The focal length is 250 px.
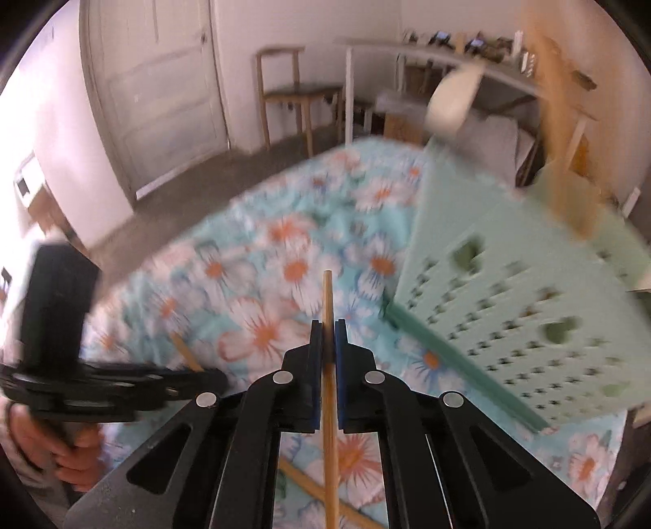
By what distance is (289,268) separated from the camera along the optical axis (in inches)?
7.72

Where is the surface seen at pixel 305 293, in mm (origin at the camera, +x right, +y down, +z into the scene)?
(-21, 20, 183)

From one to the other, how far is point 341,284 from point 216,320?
0.330 feet

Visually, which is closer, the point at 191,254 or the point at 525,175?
the point at 191,254

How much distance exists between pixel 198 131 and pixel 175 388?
168.9 cm

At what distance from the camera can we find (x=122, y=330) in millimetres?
163

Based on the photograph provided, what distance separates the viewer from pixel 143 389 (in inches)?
3.96

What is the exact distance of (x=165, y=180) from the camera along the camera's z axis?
127.3cm

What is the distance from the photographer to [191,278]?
0.632 feet

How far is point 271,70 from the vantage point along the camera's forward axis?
113.3cm

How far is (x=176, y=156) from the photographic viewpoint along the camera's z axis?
4.140 feet

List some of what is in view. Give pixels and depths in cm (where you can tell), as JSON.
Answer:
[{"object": "chair", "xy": [293, 94], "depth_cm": 106.9}, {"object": "holder", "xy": [509, 309], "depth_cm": 9.2}, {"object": "thin wooden chopstick", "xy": [328, 297]}]

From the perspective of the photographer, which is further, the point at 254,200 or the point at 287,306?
the point at 254,200

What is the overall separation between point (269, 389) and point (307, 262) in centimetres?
13.3

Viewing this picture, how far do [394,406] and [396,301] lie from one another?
4.46 inches

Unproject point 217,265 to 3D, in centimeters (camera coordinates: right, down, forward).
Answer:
(-9.9, -0.1, 19.9)

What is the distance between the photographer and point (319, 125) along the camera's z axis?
1664 millimetres

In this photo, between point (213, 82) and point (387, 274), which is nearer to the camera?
point (387, 274)
